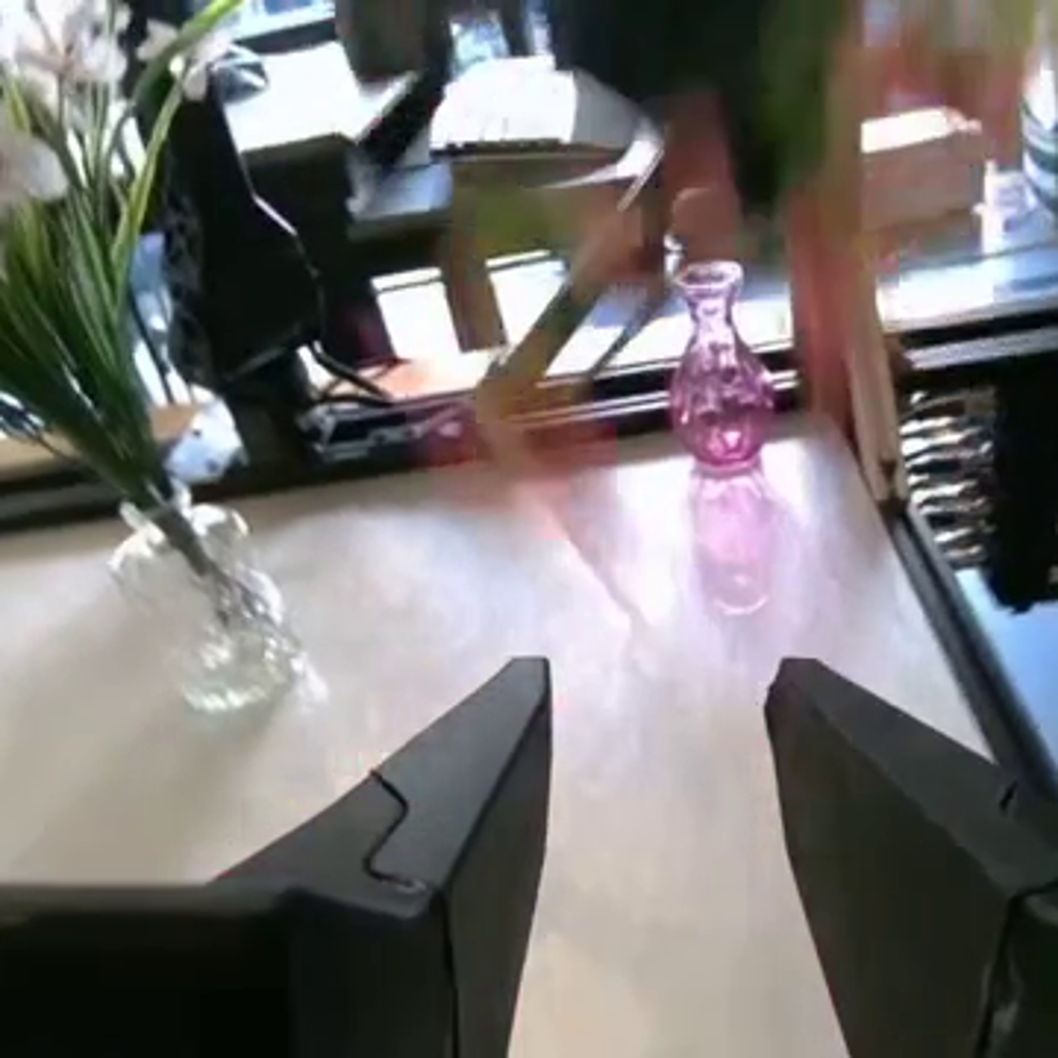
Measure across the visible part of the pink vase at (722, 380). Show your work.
Physical size ≈ 11.7 cm
Edges: (722, 263), (722, 468)
Size in the image = 468 − 263 = 205 px
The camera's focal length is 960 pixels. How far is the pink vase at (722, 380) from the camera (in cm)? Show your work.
Distance from the camera = focal length × physical size ÷ size in the image = 960 × 11.7 ÷ 205 = 54.8 cm
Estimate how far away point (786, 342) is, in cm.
60.9
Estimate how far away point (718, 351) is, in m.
0.54
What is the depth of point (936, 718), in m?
0.39
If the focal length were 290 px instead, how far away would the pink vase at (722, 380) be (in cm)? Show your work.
Distance from the camera = focal length × physical size ÷ size in the image = 290 × 11.7 ÷ 205 = 16.6 cm
